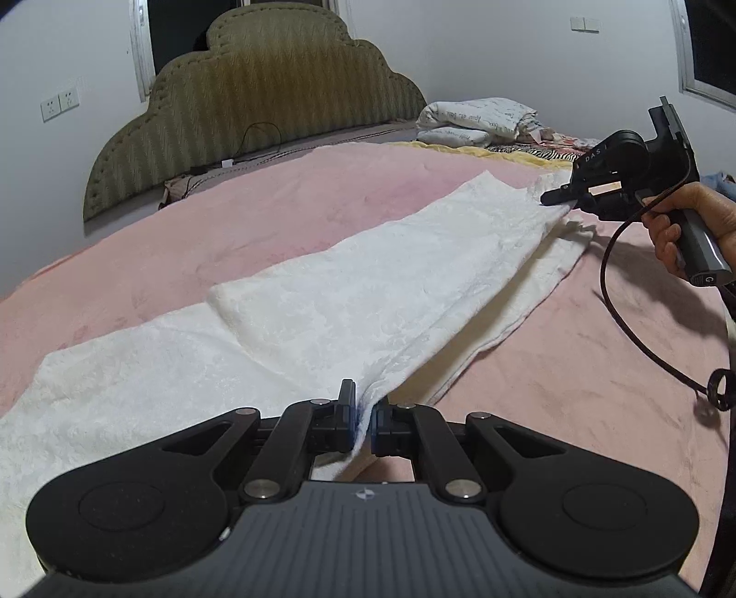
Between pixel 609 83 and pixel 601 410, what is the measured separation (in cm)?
207.4

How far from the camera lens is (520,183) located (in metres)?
0.527

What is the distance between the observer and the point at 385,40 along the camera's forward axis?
67.55 inches

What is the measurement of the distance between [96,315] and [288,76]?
1.641 m

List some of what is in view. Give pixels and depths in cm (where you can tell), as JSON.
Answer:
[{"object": "pink bedspread", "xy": [230, 221], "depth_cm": 49.6}, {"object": "green padded headboard", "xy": [258, 111], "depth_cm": 141.1}, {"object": "black cable", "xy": [630, 333]}]

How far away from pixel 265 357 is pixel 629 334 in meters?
0.268

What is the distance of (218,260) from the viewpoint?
15.11 inches

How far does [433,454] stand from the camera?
2.92 inches

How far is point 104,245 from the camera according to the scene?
1.707ft

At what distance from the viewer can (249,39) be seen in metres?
1.210

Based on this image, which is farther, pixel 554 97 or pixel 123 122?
pixel 554 97

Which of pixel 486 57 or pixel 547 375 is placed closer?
pixel 547 375

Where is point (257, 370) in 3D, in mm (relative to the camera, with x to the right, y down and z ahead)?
(-64, 36, 201)

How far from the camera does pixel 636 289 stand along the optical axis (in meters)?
0.249

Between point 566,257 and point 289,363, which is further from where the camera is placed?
point 566,257

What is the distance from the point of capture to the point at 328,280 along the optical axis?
27.0cm

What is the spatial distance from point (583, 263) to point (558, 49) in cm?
201.0

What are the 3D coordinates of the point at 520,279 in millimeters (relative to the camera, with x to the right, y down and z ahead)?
(134, -27, 269)
